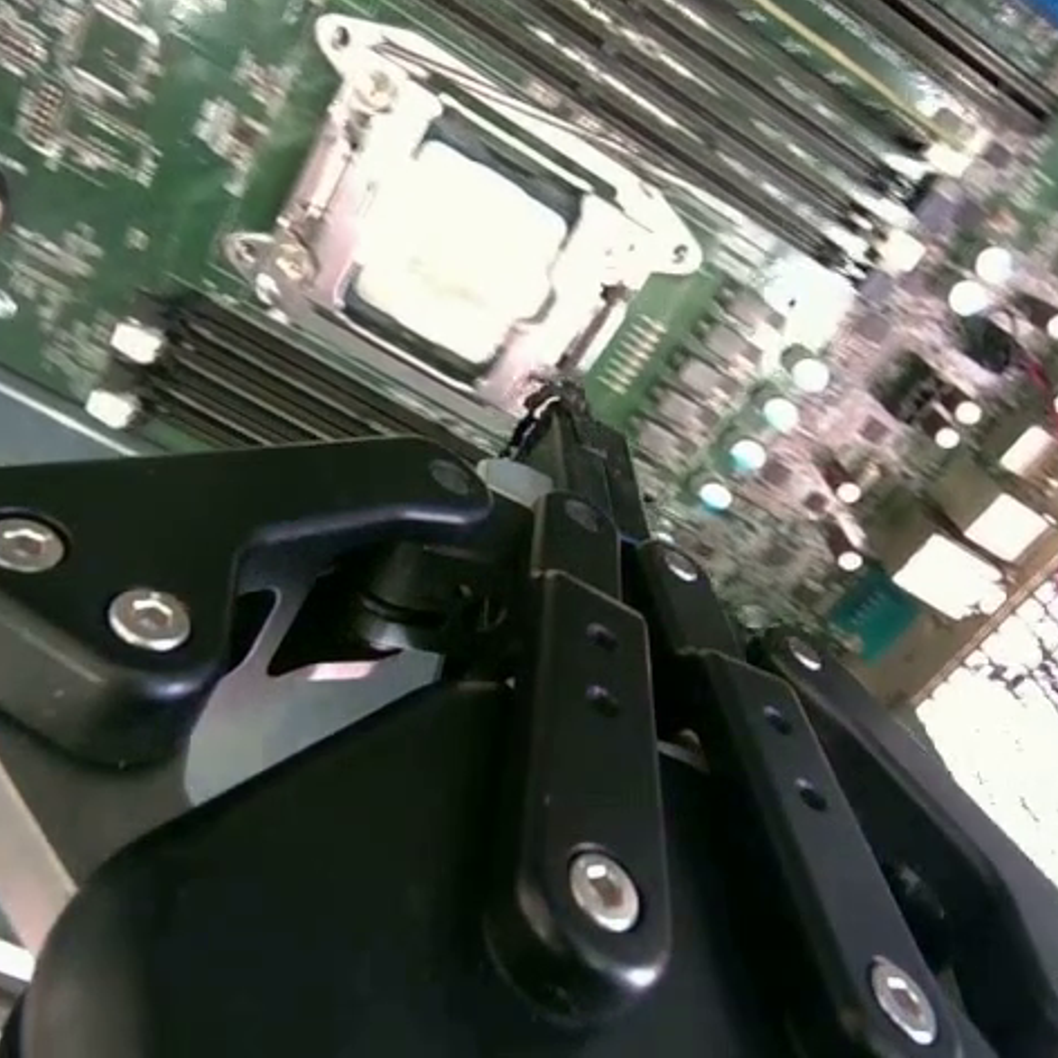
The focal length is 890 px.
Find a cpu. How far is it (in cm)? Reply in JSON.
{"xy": [458, 229], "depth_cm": 21.4}
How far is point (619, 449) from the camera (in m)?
0.161
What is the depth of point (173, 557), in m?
0.081
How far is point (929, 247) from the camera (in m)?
0.219
